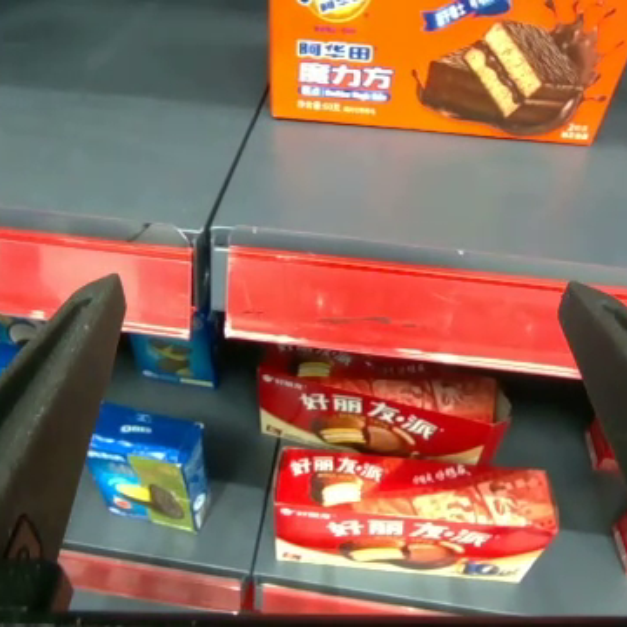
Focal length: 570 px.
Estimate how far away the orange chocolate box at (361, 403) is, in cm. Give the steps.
True size ≈ 22.3 cm
Edge pixels: (261, 391), (508, 422)
Apparent size = sqrt((508 - 261)^2 + (422 - 391)^2) = 249 px
Depth = focal length * true size / apparent size = 570 * 22.3 / 249 = 51.0 cm
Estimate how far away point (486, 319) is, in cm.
20.8
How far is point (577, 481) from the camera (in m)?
0.546
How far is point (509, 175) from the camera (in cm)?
24.7
